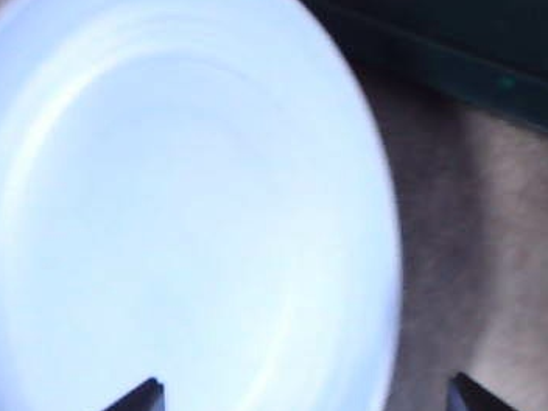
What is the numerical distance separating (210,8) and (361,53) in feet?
0.151

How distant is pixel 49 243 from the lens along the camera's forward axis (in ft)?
0.831

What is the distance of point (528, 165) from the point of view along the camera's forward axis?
16.3cm

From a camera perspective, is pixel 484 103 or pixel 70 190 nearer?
pixel 484 103

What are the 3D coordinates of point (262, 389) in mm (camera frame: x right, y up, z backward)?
(-3, -52, -194)

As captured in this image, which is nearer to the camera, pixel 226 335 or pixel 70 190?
pixel 226 335

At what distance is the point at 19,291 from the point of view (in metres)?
0.260

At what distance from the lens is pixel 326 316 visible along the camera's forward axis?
184 millimetres

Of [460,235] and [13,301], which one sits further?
[13,301]

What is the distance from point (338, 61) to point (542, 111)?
48 mm

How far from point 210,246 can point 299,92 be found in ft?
0.178

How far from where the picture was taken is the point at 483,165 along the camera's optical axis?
0.555ft

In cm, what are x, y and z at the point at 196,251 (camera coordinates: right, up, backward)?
(-2.3, -1.4, -21.3)

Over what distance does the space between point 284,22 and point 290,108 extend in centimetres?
2.4

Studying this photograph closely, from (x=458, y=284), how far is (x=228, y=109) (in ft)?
0.276

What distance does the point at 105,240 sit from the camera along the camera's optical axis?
0.777 ft

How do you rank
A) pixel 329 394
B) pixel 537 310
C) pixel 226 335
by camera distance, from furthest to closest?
pixel 226 335 → pixel 329 394 → pixel 537 310

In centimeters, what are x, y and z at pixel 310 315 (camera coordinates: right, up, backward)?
(1.0, -3.0, -18.7)

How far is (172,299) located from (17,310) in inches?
2.98

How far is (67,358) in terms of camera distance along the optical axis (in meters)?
0.243

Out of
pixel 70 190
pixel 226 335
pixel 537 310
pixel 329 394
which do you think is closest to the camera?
pixel 537 310

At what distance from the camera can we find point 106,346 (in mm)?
232

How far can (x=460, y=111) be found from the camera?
174 mm
